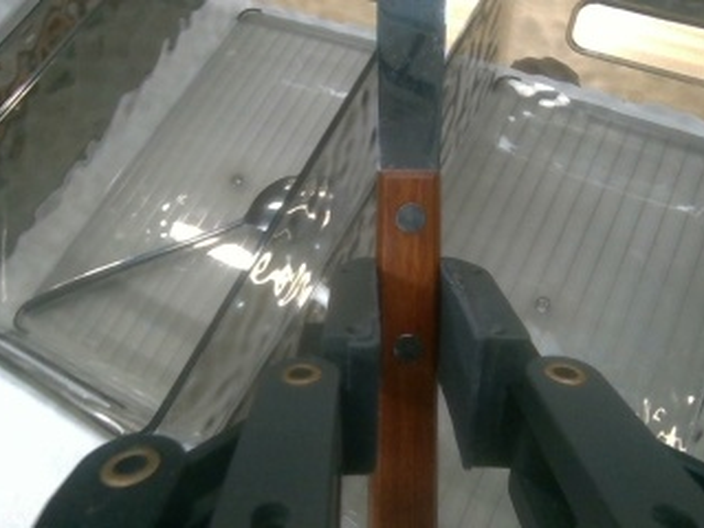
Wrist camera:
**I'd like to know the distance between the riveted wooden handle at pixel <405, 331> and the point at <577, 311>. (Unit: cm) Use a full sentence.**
The direct distance between the riveted wooden handle at pixel <405, 331> and the point at <577, 311> works out to 16.6 centimetres.

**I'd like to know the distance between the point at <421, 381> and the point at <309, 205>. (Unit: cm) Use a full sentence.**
The direct distance between the point at <421, 381> and the point at <309, 205> works out to 11.5 centimetres.

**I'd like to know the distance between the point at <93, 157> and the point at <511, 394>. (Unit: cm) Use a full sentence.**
The direct distance between the point at <93, 157> and the point at <511, 394> works out to 28.8 centimetres.

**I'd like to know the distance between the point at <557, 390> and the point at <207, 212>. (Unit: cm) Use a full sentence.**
The direct distance between the point at <557, 390> and the point at <207, 212> works out to 24.3 centimetres.

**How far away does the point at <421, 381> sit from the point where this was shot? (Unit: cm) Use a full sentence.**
Measured from the camera, the point at <421, 381> is 8.9 centimetres away.

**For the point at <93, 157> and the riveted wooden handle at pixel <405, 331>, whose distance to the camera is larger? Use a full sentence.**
Of the point at <93, 157> and the riveted wooden handle at pixel <405, 331>, the one farther from the camera is the point at <93, 157>.

